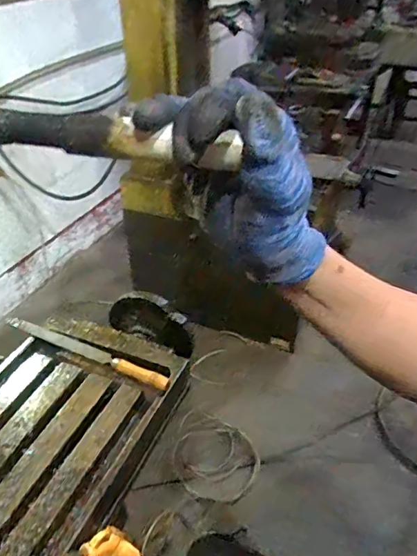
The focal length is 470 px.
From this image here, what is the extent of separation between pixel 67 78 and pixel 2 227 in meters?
0.71

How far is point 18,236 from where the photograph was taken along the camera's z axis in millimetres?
2051

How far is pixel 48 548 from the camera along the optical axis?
432mm

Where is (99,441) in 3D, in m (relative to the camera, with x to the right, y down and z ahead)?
(-0.128, 0.192, 0.522)

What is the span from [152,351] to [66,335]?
13.3 cm

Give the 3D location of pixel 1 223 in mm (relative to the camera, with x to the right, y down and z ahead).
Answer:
(-880, -228, 1934)

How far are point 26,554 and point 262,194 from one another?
16.01 inches

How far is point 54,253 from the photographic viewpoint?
229.4cm

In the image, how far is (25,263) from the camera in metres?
2.14

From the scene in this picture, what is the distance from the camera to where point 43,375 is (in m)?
0.61

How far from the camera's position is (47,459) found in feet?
1.64

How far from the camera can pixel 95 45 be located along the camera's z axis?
2001mm

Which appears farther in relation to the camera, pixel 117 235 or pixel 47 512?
pixel 117 235

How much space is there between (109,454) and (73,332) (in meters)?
0.22

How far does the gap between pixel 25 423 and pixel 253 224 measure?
411 millimetres

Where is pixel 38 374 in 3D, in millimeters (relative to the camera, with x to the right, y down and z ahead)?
(-234, 132, 614)

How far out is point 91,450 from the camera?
0.51 m

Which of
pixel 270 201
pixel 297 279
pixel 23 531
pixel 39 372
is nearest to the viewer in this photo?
pixel 270 201

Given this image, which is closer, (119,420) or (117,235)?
(119,420)

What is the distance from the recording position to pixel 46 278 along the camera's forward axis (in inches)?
88.79

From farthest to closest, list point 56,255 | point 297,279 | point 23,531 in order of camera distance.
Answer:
point 56,255, point 23,531, point 297,279

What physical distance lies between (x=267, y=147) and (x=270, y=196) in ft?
0.10

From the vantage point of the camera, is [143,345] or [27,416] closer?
[27,416]
